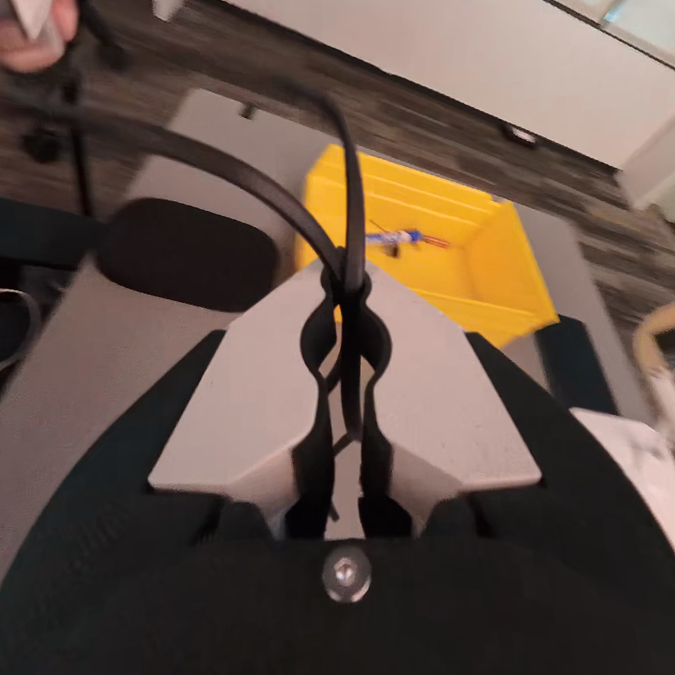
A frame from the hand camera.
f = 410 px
Could you tell me how far apart the spot at pixel (254, 413) and the spot at pixel (255, 456) really are (m)?
0.009 m.
the depth at the spot at pixel (254, 413)?
a) 0.024 m
b) 0.043 m
c) 0.079 m
d) 0.013 m
c)
Is distance camera to the spot at pixel (127, 68) smaller than 4 m?
a) No
b) Yes
b)
Does the spot at pixel (40, 313) sit beyond the 1 m mark from the camera?
a) Yes
b) No
b)
Estimate how far from the lens the spot at pixel (255, 456) is.
a) 0.072 m
b) 0.011 m
c) 0.020 m
d) 0.038 m
a)
In this picture, how far from the camera is the spot at pixel (446, 194)?
a) 0.557 m
b) 0.357 m
c) 0.229 m
a)
